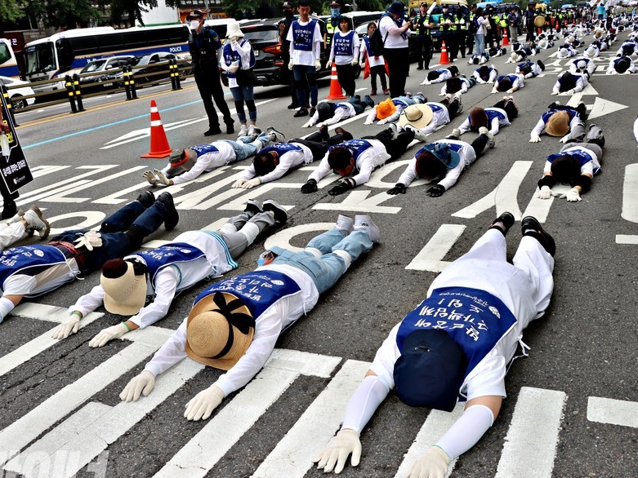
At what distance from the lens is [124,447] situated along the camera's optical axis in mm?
3341

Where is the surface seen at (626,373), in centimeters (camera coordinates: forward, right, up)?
(352, 167, -74)

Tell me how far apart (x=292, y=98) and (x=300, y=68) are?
2.70 metres

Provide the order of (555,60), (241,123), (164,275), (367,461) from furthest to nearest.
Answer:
(555,60)
(241,123)
(164,275)
(367,461)

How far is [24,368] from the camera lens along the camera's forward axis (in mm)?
4268

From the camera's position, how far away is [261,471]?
3061mm

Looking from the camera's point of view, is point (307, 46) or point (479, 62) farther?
point (479, 62)

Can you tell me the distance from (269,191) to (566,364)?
16.3 feet

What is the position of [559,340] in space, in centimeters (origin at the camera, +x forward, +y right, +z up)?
(394, 147, -62)

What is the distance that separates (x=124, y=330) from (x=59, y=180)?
20.7 ft

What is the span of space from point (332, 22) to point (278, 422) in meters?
12.5

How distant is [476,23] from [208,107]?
579 inches

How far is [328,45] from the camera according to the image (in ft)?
60.4

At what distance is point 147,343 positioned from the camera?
442 centimetres

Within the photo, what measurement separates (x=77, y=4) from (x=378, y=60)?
3602 cm

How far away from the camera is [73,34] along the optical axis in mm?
28591

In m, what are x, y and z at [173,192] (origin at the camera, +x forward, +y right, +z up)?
(8.54, -1.94, 0.63)

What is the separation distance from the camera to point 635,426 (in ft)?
10.2

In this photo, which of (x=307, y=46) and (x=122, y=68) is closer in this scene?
(x=307, y=46)

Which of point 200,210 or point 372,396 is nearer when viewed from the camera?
point 372,396

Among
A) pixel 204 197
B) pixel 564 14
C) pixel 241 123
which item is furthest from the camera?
pixel 564 14

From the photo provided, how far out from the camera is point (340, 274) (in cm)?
508

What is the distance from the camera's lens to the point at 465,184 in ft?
24.8
